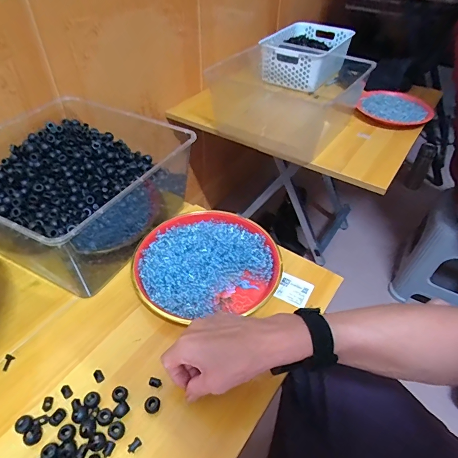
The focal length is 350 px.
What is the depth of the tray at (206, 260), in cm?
54.9
